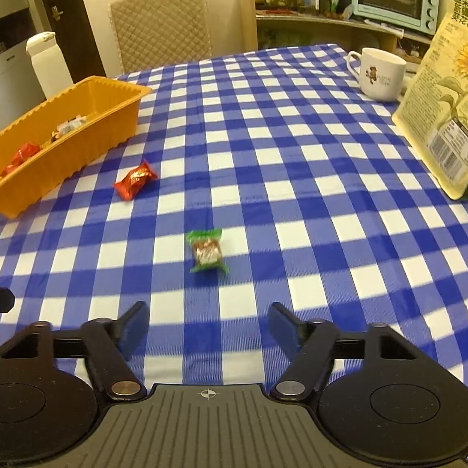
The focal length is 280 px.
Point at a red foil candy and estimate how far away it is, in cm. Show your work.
Location: (136, 179)
Endpoints: (119, 194), (151, 168)
Apparent size = √((151 − 119)² + (194 − 168)²) = 41 px
True size ≈ 4.4 cm
Depth = focal length × true size ÷ apparent size = 280 × 4.4 ÷ 41 = 30.0 cm
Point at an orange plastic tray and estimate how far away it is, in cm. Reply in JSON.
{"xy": [53, 165], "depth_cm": 30.0}
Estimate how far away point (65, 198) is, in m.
0.308
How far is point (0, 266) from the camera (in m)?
0.261
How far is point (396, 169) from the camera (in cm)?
27.3
